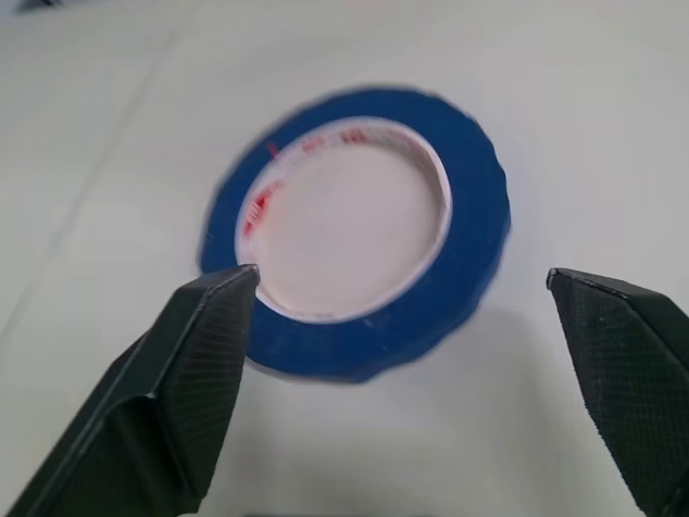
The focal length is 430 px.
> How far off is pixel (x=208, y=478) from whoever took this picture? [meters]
0.069 m
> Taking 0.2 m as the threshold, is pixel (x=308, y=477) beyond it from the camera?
No
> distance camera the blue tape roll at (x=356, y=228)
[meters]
0.153 m
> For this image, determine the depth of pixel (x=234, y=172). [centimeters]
18.1 cm
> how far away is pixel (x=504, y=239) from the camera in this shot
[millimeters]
129 mm
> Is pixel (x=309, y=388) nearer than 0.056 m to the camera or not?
No
